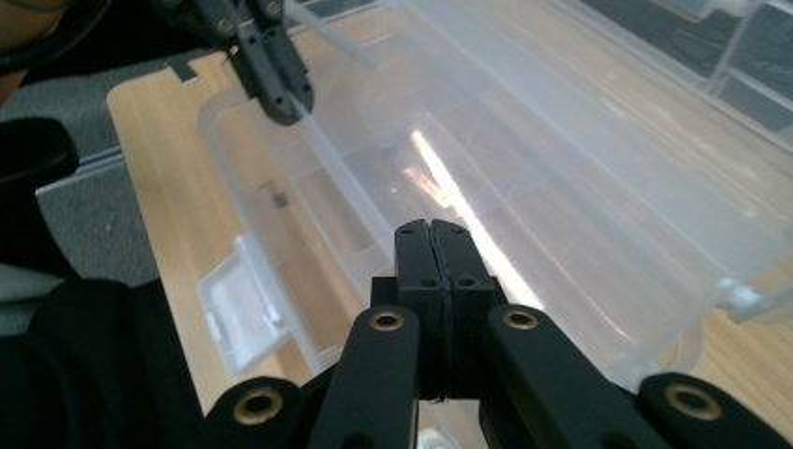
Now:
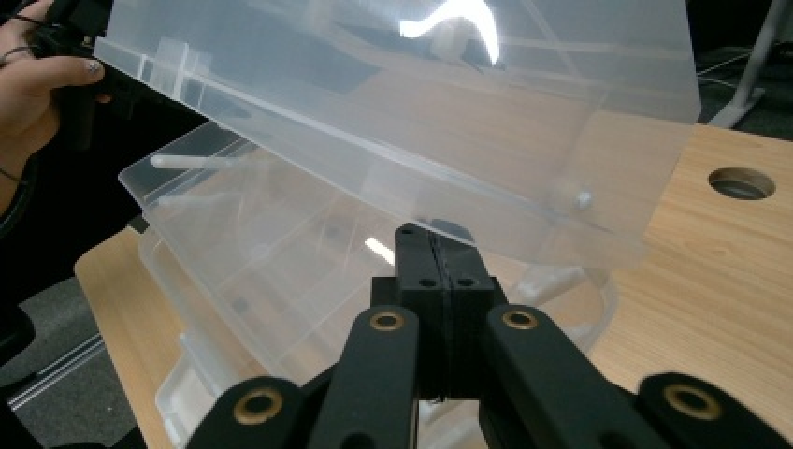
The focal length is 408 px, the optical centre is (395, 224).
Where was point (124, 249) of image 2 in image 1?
[162, 95]
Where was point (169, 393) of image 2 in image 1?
[211, 283]
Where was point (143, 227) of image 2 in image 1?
[186, 74]
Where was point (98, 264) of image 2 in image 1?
[132, 102]
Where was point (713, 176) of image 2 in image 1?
out of view
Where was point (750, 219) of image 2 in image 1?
out of view
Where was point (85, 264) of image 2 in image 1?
[118, 98]
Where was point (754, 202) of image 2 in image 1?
out of view
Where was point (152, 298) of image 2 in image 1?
[189, 161]
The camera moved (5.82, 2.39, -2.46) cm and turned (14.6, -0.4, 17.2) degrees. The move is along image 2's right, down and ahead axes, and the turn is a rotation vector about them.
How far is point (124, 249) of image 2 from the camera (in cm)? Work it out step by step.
Same point in image 1: (162, 95)
Lens distortion: small
Without the rotation = (162, 95) rotated by (-14.6, 0.4, -17.2) degrees = (160, 273)
Shift in x = 160 - 124 = 36 px
Pixels from centre = 160 - 395 = -235 px
Depth = (focal length × move right - pixels from centre × move ahead) / shift = (408 × 5.82 - (-235) × (-2.46)) / 36 = (2374.56 - 578.1) / 36 = 1796.46 / 36 = 49.9 cm
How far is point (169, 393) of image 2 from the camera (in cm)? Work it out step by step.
Same point in image 1: (211, 283)
Lens distortion: small
Without the rotation = (211, 283) rotated by (-14.6, 0.4, -17.2) degrees = (242, 452)
Shift in x = 242 - 169 = 73 px
Pixels from centre = 242 - 395 = -153 px
Depth = (focal length × move right - pixels from centre × move ahead) / shift = (408 × 5.82 - (-153) × (-2.46)) / 73 = (2374.56 - 376.38) / 73 = 1998.18 / 73 = 27.4 cm
